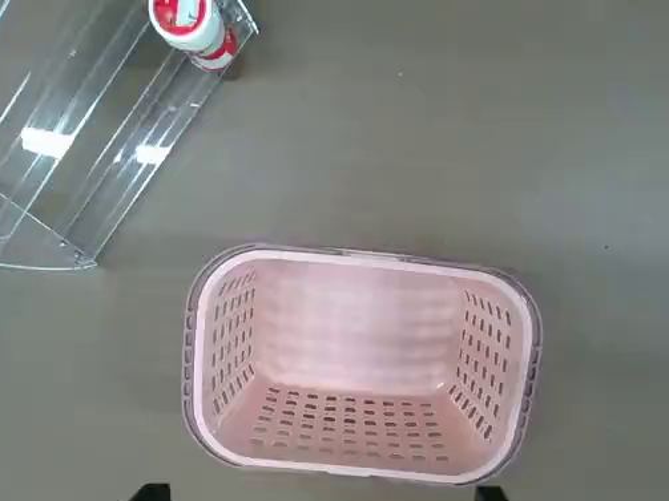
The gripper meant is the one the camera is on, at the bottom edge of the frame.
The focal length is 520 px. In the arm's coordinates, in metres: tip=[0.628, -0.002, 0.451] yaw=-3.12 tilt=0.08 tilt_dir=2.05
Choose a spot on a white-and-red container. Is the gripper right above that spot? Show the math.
White-and-red container: pixel (189, 25)
Spot straight below the gripper: (339, 294)
Gap right in the image ~ -0.120 m
Gap up in the image ~ 0.245 m
Image right, in the arm's axes = (cos(yaw), sin(yaw)) = (cos(-3.12), sin(-3.12)) = (-1.000, -0.022)
Image up, in the arm's axes = (-sin(yaw), cos(yaw)) = (0.022, -1.000)
Move = gap right * image right + gap up * image up = -0.120 * (-1.000, -0.022) + 0.245 * (0.022, -1.000) = (0.125, -0.242) m
New position = tip + move = (0.628, -0.002) + (0.125, -0.242) = (0.753, -0.244) m
Distance to move = sqrt(0.125**2 + (-0.242)**2) = 0.272 m
Lined up (within 0.02 m)? 0.272 >= 0.02, so no
